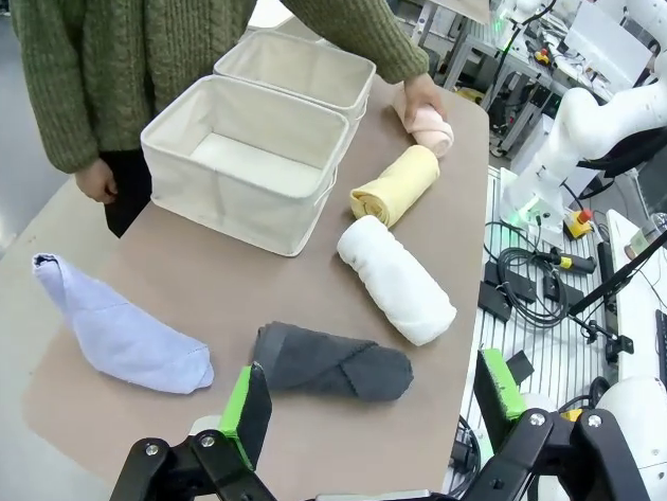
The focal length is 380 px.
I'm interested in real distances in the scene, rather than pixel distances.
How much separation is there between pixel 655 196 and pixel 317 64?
3646 mm

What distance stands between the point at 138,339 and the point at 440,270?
0.50m

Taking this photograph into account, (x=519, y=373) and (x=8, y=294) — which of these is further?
(x=8, y=294)

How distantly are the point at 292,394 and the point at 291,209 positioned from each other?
0.25 metres

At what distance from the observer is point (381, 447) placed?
1.555 feet

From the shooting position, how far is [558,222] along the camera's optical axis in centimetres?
99.7

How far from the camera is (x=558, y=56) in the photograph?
2072 mm

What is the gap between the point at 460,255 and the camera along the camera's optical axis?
69.7 centimetres

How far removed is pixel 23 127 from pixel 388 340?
100.36 inches

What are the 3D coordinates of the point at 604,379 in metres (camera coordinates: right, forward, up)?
(0.668, 0.741, -0.315)

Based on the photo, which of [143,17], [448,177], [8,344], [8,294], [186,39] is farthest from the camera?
[8,294]

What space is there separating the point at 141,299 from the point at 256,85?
0.41 metres

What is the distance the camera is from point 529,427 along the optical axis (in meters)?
0.08

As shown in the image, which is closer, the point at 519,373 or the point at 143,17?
the point at 143,17

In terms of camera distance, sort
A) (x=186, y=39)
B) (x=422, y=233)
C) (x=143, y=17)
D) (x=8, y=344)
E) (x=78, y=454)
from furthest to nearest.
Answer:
(x=8, y=344) → (x=422, y=233) → (x=186, y=39) → (x=143, y=17) → (x=78, y=454)

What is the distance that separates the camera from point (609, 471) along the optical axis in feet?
0.20

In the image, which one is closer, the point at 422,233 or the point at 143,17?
the point at 143,17

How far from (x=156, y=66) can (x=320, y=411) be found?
604 mm

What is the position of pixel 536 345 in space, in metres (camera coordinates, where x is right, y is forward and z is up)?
(0.477, 0.797, -0.222)

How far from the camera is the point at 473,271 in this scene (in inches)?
26.93

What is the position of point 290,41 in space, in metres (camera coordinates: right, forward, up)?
(-0.094, 0.765, 0.464)

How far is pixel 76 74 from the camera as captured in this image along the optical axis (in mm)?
462

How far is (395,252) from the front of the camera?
56.6 cm
